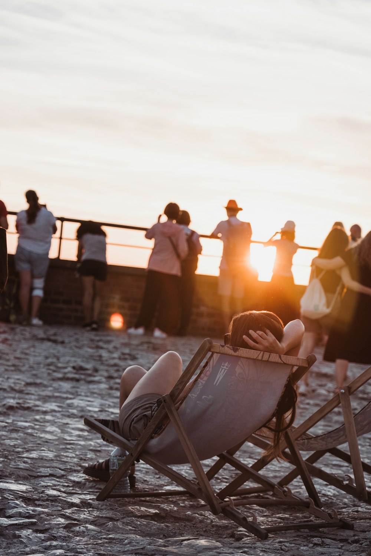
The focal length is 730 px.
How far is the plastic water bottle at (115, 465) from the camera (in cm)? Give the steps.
Edges: (116, 447), (121, 493)
Real size ≈ 25.2 cm
Size in pixels = sqrt((121 - 116)^2 + (493 - 447)^2) = 46 px
Depth = focal length * real size / size in pixels = 730 * 25.2 / 46 = 399.9 cm
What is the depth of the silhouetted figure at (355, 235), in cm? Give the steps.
Edges: (354, 224), (354, 246)
Real size ≈ 32.8 cm
Size in pixels = 246 - 224 = 22 px
Depth = focal length * real size / size in pixels = 730 * 32.8 / 22 = 1088.4 cm
